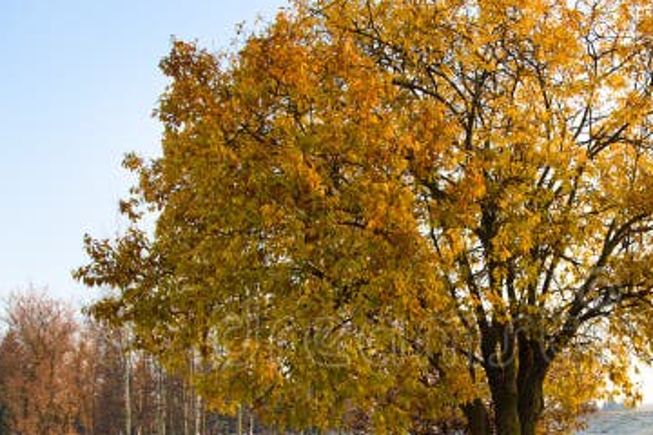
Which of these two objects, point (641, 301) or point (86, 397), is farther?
point (86, 397)

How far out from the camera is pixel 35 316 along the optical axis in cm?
4454

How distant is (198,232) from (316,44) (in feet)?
12.1

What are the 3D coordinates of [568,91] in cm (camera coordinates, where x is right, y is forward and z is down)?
(418, 1315, -221)

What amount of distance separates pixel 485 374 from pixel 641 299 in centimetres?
344

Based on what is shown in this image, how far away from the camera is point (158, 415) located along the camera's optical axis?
45016 mm

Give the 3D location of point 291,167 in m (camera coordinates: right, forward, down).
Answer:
(-0.41, 10.60, -0.63)

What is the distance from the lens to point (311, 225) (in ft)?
35.7

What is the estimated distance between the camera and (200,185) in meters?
11.6

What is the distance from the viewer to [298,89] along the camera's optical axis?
11299mm

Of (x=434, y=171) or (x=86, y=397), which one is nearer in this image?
(x=434, y=171)

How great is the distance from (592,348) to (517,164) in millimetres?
4822

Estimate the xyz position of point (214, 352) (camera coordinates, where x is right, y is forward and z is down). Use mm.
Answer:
(-1704, 12581, 2146)

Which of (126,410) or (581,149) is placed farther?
(126,410)

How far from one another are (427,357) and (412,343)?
412mm

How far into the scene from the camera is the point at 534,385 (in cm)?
1366

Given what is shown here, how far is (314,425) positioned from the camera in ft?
38.8

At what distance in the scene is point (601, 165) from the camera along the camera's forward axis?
12.7 m

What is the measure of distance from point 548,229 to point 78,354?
40.8 metres

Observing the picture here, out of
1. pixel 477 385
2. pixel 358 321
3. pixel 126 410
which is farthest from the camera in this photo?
pixel 126 410

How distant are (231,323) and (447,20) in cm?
606

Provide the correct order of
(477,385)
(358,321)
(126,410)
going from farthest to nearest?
1. (126,410)
2. (477,385)
3. (358,321)

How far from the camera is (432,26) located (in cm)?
1299
